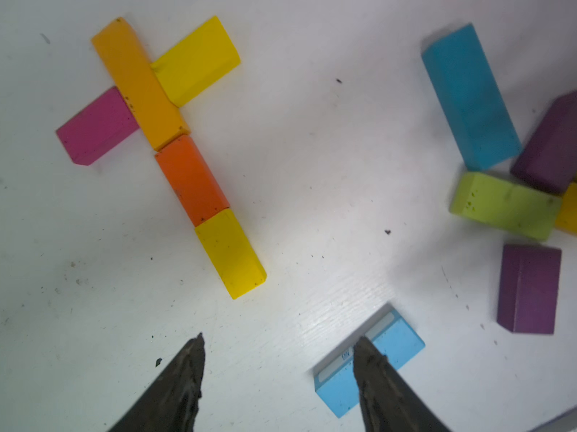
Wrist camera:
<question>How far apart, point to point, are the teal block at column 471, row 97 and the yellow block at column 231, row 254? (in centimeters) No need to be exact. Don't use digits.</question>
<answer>twenty centimetres</answer>
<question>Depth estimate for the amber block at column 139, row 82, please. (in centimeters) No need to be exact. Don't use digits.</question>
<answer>eighteen centimetres</answer>
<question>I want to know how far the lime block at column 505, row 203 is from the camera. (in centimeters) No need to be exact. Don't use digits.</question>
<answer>seventeen centimetres</answer>
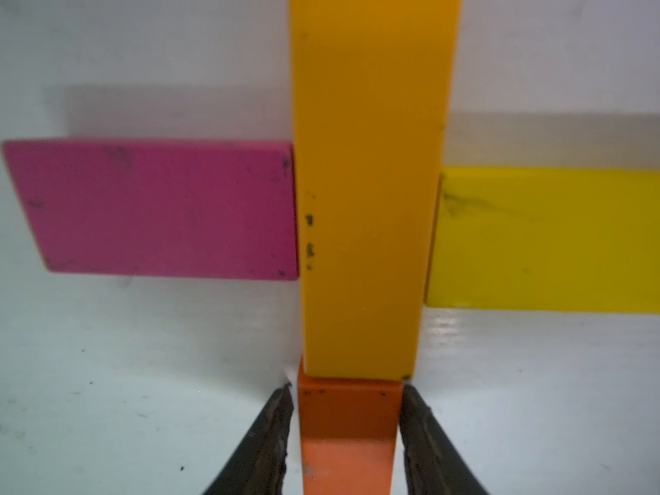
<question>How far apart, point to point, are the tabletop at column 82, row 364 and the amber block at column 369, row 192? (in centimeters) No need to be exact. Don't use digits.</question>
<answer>eleven centimetres</answer>
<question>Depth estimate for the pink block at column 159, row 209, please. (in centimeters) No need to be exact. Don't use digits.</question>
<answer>six centimetres</answer>
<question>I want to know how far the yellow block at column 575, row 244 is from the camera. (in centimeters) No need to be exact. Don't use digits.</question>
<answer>six centimetres</answer>
